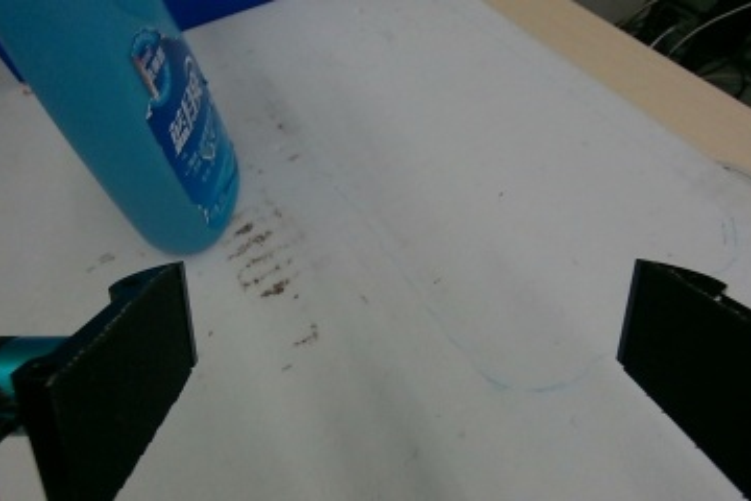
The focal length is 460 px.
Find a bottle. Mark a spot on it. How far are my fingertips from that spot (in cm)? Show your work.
Where the fingertips would meet: at (392, 276), depth ≈ 11.2 cm
Bottle: at (101, 55), depth ≈ 16.0 cm
Ahead = object depth - fingertip depth = 16.0 - 11.2 = 4.8 cm
Right of the fingertips ≈ -10.0 cm
Down from the fingertips ≈ -7.6 cm
Distance = √(ahead² + right² + down²) = √(4.8² + (-10.0)² + (-7.6)²) = 13.4 cm
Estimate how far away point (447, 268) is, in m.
0.244
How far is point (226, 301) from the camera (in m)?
0.240
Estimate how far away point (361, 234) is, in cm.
25.8
